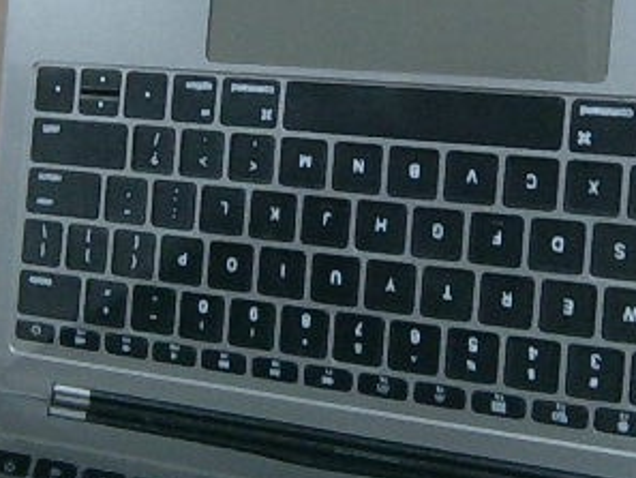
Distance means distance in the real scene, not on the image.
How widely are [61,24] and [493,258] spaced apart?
0.180 metres

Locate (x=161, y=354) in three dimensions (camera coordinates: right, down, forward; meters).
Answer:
(-0.054, 0.040, 0.355)

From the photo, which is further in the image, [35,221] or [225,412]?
[35,221]

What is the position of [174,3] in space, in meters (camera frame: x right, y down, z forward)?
(-0.051, -0.083, 0.347)

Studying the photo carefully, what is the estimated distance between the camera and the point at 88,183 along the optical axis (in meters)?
0.363

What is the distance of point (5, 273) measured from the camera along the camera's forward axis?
377 millimetres

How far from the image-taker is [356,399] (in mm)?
331

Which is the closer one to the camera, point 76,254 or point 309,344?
point 309,344

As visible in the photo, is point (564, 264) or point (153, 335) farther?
point (153, 335)

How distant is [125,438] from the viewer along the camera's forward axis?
347 millimetres

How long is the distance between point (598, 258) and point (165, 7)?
0.172 m

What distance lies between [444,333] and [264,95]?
10.0cm

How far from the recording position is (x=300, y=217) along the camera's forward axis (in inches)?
13.19

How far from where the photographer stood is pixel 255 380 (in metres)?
0.344

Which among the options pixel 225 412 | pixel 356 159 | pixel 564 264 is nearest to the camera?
pixel 564 264

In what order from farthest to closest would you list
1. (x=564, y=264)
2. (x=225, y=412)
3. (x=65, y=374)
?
(x=65, y=374) → (x=225, y=412) → (x=564, y=264)

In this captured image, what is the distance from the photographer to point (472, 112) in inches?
12.27

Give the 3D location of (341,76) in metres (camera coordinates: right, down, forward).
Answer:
(0.008, -0.054, 0.326)

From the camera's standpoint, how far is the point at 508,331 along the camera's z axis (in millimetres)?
312

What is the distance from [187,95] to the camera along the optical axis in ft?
1.137

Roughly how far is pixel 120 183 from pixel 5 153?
0.051 meters

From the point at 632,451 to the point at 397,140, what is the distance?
12.0 centimetres

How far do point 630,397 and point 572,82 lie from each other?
9.7cm
